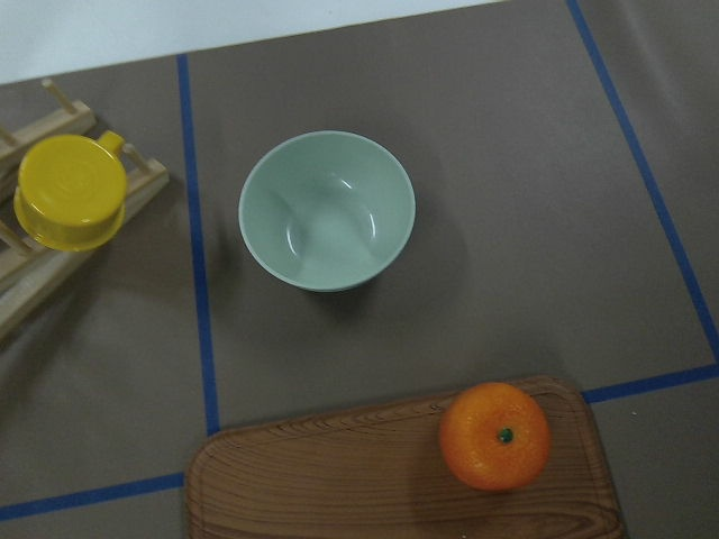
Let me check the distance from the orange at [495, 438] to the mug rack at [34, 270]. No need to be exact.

36 centimeters

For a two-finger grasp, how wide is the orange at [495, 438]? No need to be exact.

7 centimeters

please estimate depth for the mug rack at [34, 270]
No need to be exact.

40 centimeters

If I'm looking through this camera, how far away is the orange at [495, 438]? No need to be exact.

34 centimeters

